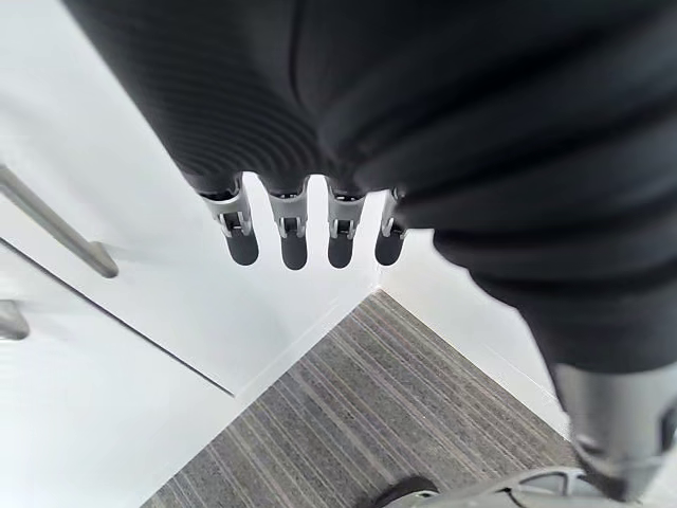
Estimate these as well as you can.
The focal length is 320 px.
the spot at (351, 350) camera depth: 69.0 centimeters
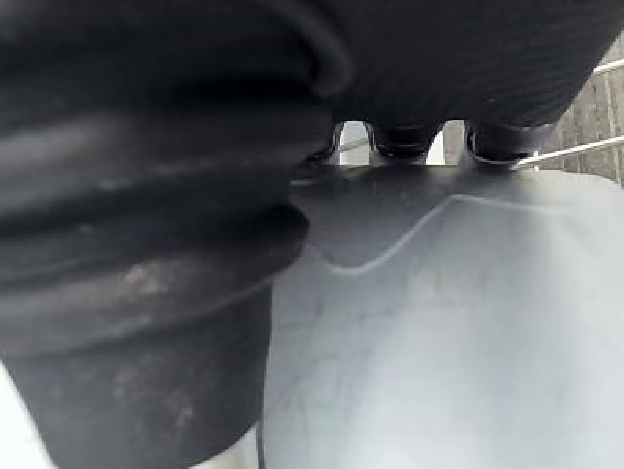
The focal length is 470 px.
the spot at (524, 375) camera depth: 8.7 centimeters
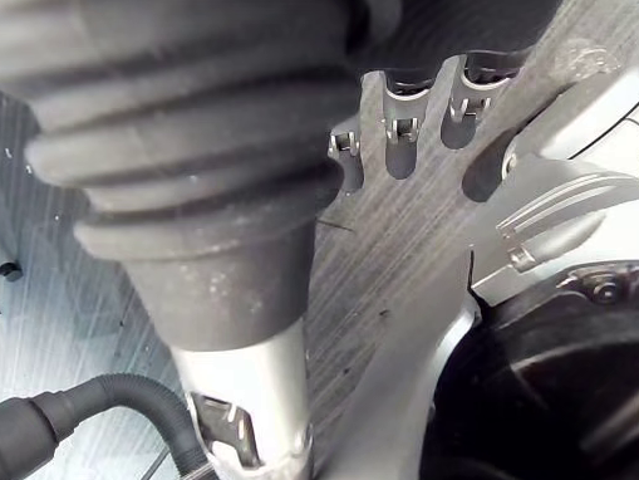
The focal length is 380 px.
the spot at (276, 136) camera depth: 4.7 centimeters
